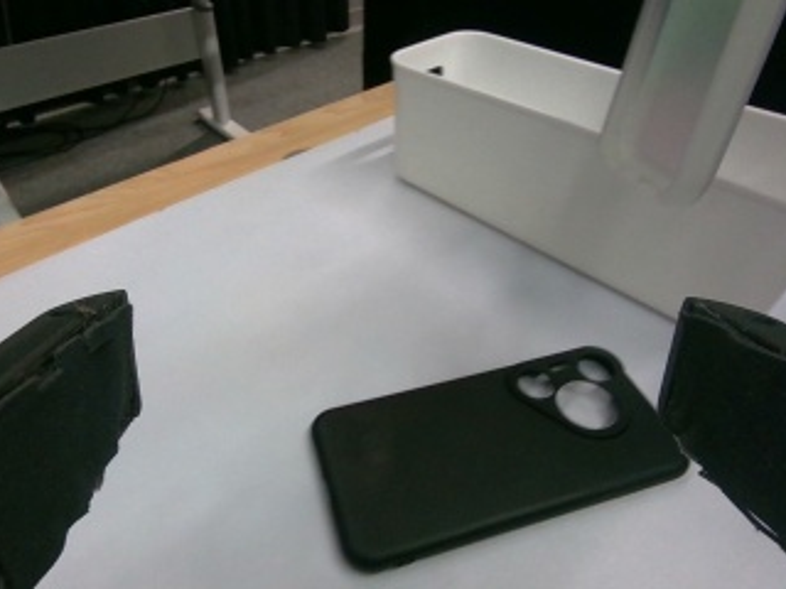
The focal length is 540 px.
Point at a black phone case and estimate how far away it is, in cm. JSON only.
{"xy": [458, 460], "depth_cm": 23.8}
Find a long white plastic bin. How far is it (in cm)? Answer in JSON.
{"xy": [502, 104], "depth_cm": 32.0}
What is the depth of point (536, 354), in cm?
29.7
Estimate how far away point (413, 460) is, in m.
0.24
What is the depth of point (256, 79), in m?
2.20
